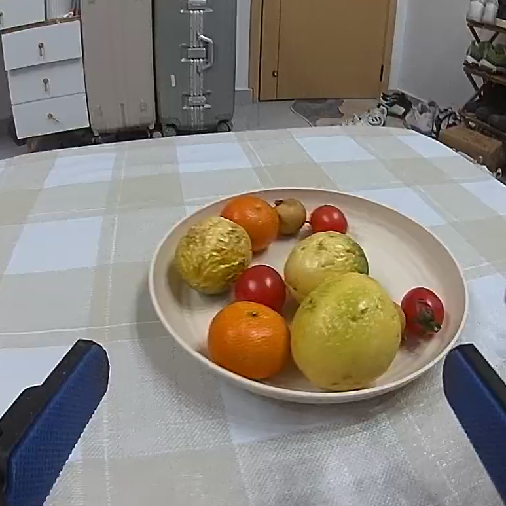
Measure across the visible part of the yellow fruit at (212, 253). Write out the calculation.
Physical size ≈ 5.3 cm
Endpoints: (187, 284), (237, 224)
Size in pixels = √((237 − 187)² + (284 − 224)²) = 78 px
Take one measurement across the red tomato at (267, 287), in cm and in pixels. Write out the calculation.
Physical size ≈ 3.2 cm
Endpoints: (237, 279), (286, 292)
Size in pixels = √((286 − 237)² + (292 − 279)²) = 51 px
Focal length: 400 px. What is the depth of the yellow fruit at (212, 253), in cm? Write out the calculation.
Depth = focal length × physical size ÷ size in pixels = 400 × 5.3 ÷ 78 = 27.2 cm
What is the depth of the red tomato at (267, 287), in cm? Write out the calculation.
Depth = focal length × physical size ÷ size in pixels = 400 × 3.2 ÷ 51 = 25.1 cm
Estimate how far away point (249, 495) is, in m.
0.166
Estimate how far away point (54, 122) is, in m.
1.856
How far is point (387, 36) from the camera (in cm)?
305.7
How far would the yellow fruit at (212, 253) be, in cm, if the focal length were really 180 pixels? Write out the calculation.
Depth = focal length × physical size ÷ size in pixels = 180 × 5.3 ÷ 78 = 12.2 cm
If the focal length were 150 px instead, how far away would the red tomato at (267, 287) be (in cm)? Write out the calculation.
Depth = focal length × physical size ÷ size in pixels = 150 × 3.2 ÷ 51 = 9.4 cm
